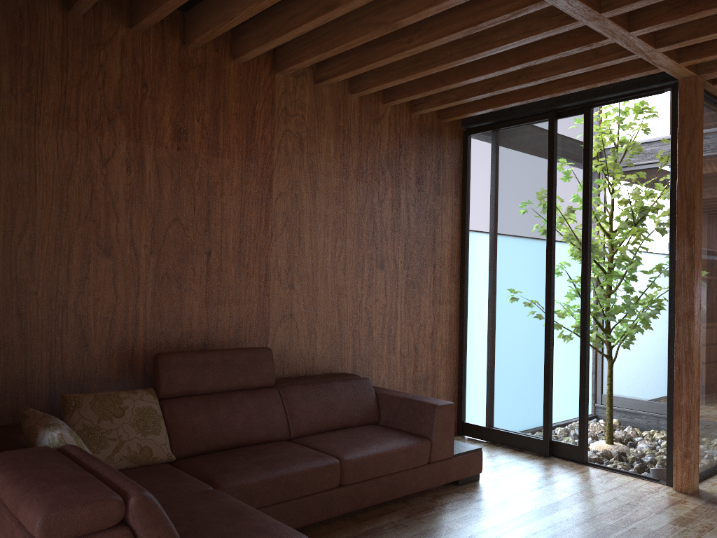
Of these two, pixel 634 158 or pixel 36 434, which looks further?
pixel 634 158

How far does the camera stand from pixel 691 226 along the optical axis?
342cm

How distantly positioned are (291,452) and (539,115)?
275cm

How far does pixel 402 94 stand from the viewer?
3967 mm

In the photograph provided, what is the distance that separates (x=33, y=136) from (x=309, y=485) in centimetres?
193

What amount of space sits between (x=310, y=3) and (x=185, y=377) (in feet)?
5.97

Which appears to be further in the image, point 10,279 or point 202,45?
point 202,45

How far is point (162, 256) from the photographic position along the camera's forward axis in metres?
3.08

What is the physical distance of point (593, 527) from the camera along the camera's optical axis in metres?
2.88

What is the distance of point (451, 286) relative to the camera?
4568 mm

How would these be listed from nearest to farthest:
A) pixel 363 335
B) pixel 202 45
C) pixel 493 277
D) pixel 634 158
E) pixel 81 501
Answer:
pixel 81 501
pixel 202 45
pixel 363 335
pixel 493 277
pixel 634 158

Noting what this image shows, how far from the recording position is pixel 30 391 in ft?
8.82

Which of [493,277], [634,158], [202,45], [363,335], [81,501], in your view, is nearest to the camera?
[81,501]

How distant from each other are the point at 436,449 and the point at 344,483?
2.07 feet

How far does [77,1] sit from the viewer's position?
2690 mm

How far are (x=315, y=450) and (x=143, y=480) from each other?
0.86m

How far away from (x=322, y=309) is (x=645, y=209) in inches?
99.9

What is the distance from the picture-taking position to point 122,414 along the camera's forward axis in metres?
2.62

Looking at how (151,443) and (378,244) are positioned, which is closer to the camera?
(151,443)

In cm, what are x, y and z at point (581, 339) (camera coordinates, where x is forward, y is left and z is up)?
(395, -135, -42)

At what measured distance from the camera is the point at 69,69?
9.17ft

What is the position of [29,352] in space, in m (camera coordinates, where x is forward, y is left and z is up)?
(2.68, 1.47, -0.34)

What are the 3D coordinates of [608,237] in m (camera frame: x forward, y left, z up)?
(4.87, -1.88, 0.27)
